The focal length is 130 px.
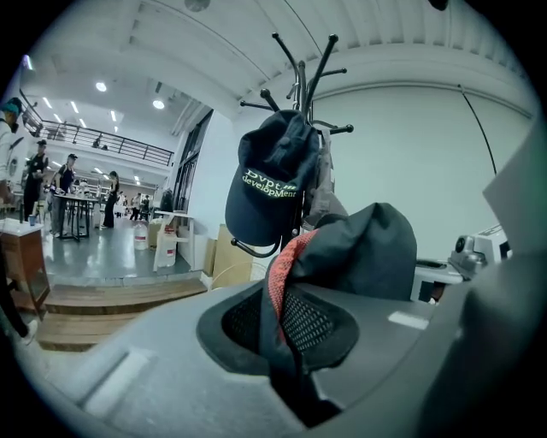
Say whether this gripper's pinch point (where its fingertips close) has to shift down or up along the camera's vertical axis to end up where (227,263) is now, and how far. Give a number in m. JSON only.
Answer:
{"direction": "down", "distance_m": 0.462}

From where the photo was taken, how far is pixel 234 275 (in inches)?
49.08

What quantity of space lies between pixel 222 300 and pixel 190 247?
1885 millimetres

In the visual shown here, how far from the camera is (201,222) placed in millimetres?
1873

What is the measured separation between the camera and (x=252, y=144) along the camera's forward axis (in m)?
0.189

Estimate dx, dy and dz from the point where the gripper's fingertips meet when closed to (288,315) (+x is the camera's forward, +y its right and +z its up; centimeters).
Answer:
(-2.7, 0.4, -2.1)

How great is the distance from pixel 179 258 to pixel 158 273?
561mm

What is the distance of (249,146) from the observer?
0.187m

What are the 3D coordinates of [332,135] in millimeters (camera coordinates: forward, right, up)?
(1040, 567, 769)

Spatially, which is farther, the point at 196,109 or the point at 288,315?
the point at 196,109

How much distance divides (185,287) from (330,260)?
70.11 inches

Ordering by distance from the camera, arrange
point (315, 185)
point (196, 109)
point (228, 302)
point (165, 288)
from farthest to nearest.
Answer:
point (196, 109) → point (165, 288) → point (315, 185) → point (228, 302)

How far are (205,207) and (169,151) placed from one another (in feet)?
16.473

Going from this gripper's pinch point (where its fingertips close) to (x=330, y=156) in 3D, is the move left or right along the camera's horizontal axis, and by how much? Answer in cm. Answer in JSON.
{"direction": "right", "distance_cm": 10.3}

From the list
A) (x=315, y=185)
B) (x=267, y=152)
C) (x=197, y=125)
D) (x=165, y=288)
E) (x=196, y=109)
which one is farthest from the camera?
(x=197, y=125)

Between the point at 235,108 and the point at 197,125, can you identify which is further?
the point at 197,125

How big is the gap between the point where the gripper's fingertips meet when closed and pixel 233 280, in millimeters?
1352

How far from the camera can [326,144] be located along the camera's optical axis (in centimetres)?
24.4

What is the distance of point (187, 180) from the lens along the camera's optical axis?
349.1cm

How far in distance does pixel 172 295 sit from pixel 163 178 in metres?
5.479

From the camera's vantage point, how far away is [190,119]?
3657 mm

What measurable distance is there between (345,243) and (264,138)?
0.196 meters

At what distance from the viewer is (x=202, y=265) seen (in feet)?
5.280

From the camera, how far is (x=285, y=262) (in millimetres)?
90

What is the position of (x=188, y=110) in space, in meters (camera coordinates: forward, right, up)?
(3.309, -2.999, 3.765)

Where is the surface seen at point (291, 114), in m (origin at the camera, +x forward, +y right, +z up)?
(0.199, 0.033, 0.188)

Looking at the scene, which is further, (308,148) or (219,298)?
(308,148)
